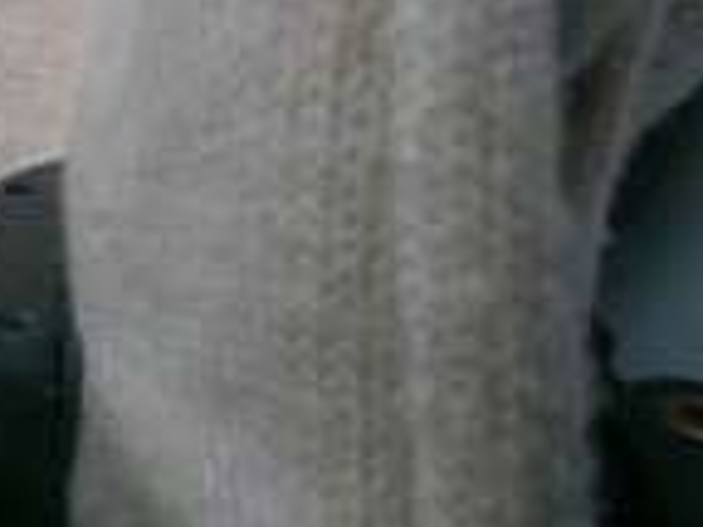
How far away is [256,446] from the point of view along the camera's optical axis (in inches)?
2.41

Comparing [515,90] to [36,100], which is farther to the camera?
[36,100]

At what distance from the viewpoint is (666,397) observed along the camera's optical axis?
0.078 meters

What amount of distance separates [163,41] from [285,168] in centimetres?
1.1

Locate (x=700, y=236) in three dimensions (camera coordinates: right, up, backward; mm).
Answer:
(33, 3, -112)

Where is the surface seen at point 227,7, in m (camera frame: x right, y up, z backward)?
(-0.007, 0.014, -0.057)

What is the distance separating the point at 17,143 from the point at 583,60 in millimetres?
48

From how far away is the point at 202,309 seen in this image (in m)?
0.061

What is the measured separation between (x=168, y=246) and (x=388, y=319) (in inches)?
0.54

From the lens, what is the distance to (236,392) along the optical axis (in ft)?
0.200

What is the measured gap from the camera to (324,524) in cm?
6.1

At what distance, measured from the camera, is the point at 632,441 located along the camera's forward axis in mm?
73

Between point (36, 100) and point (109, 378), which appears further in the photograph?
point (36, 100)

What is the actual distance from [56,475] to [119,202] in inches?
0.78

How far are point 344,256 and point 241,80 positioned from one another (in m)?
0.011

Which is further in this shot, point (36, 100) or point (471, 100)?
point (36, 100)

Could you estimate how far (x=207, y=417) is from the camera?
62 mm

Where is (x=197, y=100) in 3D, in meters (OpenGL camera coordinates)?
(-0.009, 0.009, -0.059)

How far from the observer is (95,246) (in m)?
0.067

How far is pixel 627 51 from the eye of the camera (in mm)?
68
